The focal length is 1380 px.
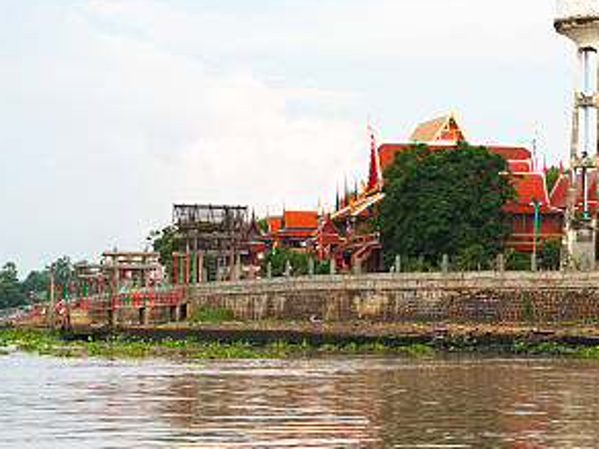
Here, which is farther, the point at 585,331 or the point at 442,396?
the point at 585,331

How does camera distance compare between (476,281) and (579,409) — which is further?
(476,281)

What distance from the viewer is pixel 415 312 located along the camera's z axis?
212 ft

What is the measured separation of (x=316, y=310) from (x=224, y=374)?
36.6m

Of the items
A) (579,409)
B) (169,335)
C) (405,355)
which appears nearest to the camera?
(579,409)

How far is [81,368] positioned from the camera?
41.6 meters

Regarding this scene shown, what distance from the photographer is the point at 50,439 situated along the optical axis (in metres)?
17.2

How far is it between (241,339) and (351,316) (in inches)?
222

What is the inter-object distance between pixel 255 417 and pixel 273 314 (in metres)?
55.9

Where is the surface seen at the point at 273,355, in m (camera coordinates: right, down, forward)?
(-0.97, 4.97, 51.99)

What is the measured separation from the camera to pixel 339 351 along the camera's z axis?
57.4 meters

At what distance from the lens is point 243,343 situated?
67.0 meters

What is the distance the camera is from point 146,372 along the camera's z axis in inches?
1463

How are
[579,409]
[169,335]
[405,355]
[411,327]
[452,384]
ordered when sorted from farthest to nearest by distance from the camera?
[169,335] → [411,327] → [405,355] → [452,384] → [579,409]

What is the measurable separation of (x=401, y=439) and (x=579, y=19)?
56.4 meters

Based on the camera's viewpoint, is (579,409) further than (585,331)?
No

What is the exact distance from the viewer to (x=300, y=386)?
29673 millimetres

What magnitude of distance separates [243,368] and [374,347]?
20.6 metres

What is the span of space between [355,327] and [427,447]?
49128 mm

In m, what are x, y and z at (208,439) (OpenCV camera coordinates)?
(-1.14, 2.68, 17.08)

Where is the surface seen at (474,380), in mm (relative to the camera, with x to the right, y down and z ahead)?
(4076, 3625, 31952)

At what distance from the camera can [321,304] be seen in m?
71.8

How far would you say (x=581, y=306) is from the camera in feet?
199
